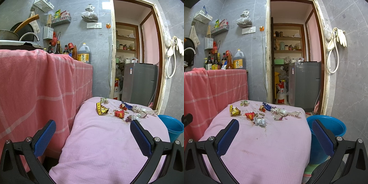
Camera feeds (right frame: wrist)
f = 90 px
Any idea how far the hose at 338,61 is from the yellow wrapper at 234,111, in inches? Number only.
41.2
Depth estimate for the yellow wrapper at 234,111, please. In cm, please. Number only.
37.7
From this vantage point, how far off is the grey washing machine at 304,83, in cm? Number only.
129.9
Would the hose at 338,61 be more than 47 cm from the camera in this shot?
Yes
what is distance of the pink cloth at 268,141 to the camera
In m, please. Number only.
0.245
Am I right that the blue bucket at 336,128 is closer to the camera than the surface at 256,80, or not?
Yes
